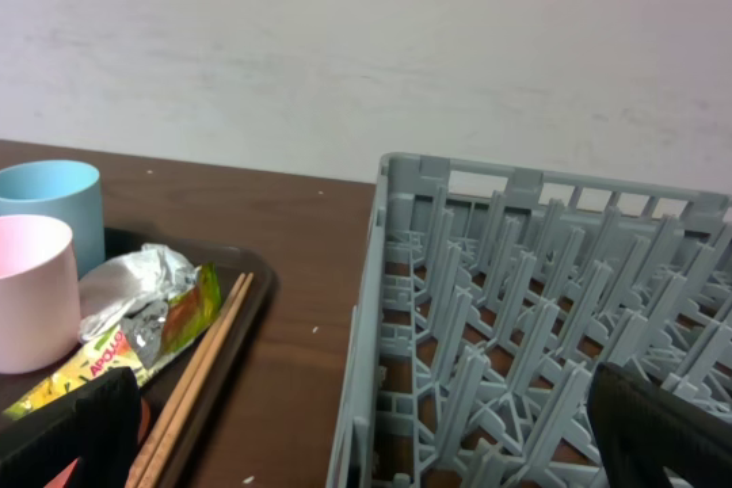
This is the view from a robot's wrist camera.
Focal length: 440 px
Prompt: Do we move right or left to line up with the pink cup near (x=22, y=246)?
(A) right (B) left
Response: B

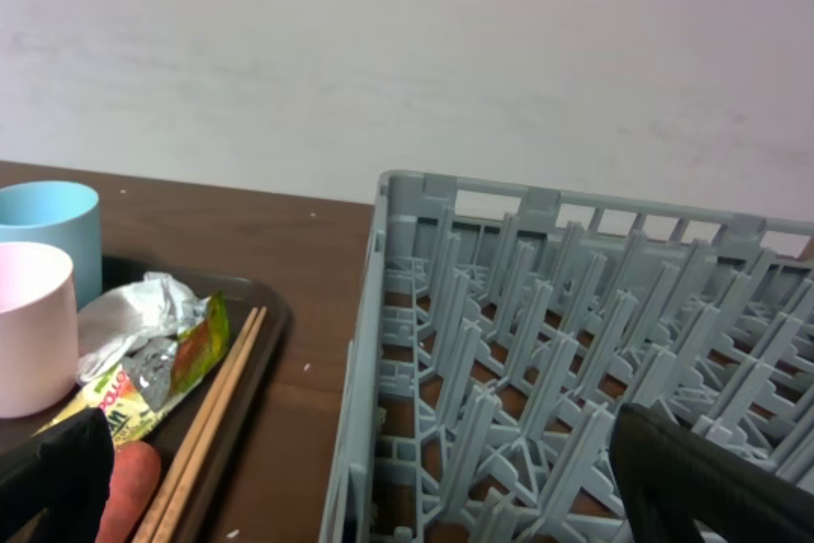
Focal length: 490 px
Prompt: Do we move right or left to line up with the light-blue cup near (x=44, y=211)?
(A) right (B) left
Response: B

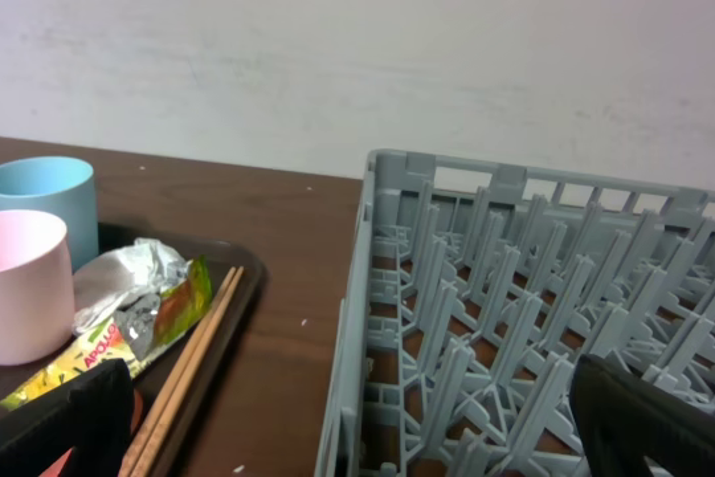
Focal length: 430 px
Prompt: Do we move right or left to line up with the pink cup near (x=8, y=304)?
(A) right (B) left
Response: B

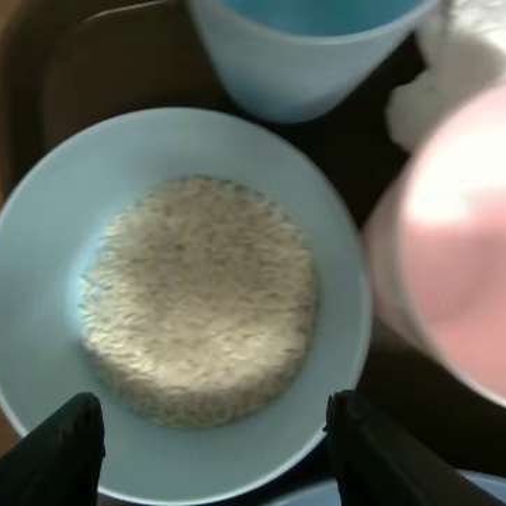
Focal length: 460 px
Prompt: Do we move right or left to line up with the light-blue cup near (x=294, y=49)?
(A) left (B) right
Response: B

